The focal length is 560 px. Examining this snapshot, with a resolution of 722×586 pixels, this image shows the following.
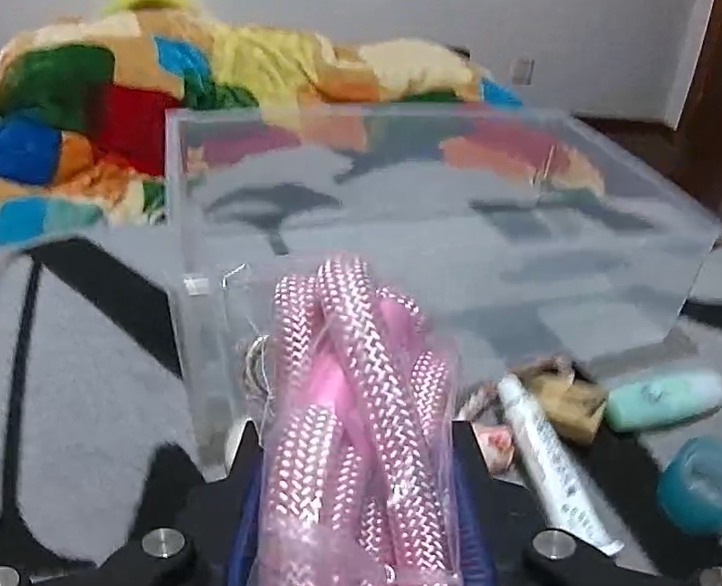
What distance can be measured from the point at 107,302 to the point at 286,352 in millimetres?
191

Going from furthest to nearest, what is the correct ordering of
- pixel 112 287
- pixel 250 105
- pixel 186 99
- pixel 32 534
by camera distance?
pixel 250 105, pixel 186 99, pixel 112 287, pixel 32 534

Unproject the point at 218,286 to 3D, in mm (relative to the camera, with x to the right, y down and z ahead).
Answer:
(-43, -2, 167)

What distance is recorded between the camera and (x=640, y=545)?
0.583 ft

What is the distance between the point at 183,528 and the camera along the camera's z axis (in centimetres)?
8.0

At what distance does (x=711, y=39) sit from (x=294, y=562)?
8.670 ft

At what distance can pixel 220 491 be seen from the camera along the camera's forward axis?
0.087m

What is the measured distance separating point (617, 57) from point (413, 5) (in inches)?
37.90

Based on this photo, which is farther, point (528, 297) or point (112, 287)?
point (112, 287)

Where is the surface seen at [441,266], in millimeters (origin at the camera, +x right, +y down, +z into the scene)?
(28, -9, 192)

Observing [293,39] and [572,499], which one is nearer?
[572,499]

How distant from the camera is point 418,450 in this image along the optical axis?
0.099 meters

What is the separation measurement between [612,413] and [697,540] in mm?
69

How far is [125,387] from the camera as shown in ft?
0.732

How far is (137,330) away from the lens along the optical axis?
253 mm

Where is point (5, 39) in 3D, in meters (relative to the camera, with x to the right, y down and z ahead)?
(-1.070, -0.766, 1.315)

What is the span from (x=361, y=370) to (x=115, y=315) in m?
0.197

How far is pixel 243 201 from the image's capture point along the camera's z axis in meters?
0.321

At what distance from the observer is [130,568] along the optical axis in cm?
6.8

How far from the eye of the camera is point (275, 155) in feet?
1.013

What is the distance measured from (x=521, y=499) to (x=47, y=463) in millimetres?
180

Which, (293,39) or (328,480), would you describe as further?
(293,39)

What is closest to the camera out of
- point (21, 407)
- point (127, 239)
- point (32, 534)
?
point (32, 534)
